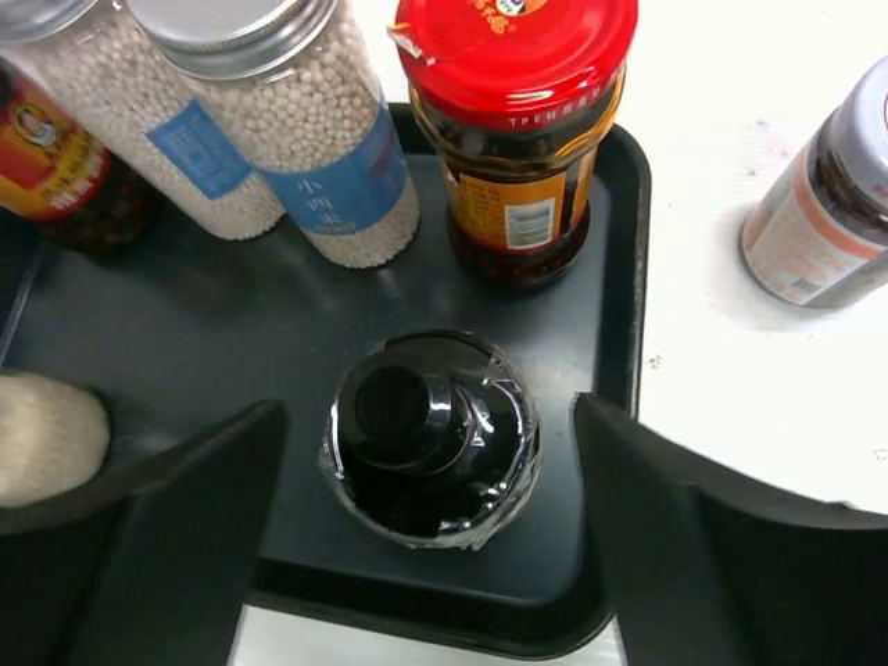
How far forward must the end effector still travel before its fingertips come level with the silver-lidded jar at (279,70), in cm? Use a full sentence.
The forward distance from the fingertips along the approach axis to the silver-lidded jar at (279,70) is 7.4 centimetres.
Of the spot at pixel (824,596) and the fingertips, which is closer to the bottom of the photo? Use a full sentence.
The spot at pixel (824,596) is nearer the bottom of the photo than the fingertips.
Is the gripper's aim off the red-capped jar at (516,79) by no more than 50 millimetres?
no
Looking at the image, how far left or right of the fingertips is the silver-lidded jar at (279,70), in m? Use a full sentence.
Laterally, the silver-lidded jar at (279,70) lies away from the gripper tips by 0.041 metres left.
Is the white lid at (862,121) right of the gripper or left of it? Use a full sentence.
The side of the gripper that the white lid at (862,121) is on is the right.
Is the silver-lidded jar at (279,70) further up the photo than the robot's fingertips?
Yes.
